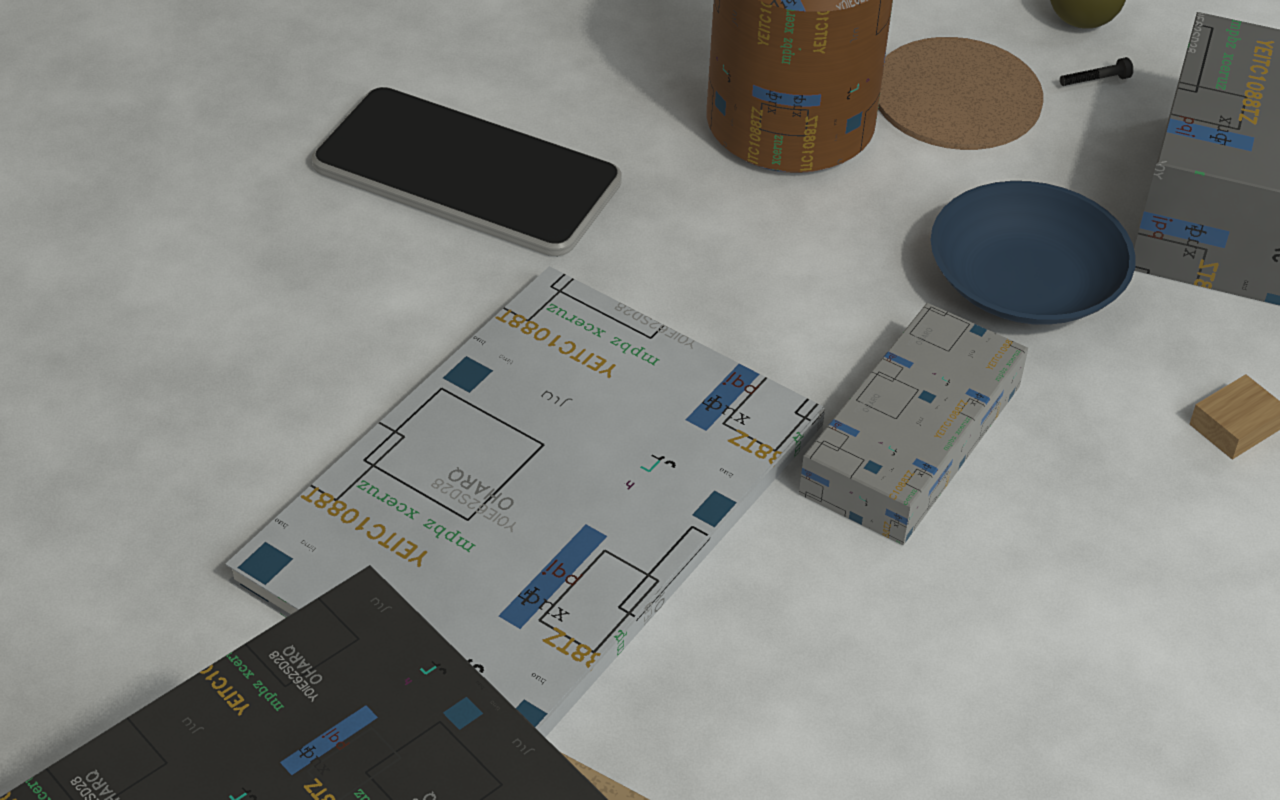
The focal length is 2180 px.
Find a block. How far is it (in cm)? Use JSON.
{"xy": [1237, 416], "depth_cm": 99.0}
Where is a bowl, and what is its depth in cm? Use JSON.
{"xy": [1032, 251], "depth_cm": 107.6}
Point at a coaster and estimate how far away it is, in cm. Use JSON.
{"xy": [959, 93], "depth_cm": 116.0}
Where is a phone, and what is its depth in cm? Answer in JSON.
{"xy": [468, 170], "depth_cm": 110.0}
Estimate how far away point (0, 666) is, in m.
0.89
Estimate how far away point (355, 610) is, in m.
0.72
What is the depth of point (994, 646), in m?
0.91
